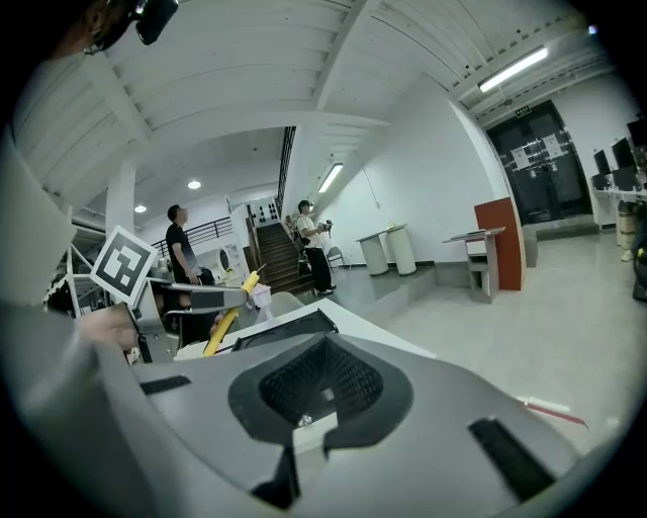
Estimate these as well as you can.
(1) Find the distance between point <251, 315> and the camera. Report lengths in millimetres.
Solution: 2700 millimetres, roughly.
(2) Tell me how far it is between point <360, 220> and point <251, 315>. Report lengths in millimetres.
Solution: Close to 3207 millimetres.
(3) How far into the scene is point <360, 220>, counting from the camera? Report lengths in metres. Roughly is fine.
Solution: I'd say 3.61 metres.
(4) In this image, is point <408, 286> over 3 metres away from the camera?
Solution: no
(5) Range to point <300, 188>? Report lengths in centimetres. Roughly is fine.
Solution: Approximately 381 centimetres.
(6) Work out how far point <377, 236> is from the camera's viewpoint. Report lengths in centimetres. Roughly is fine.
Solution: It's about 281 centimetres away.
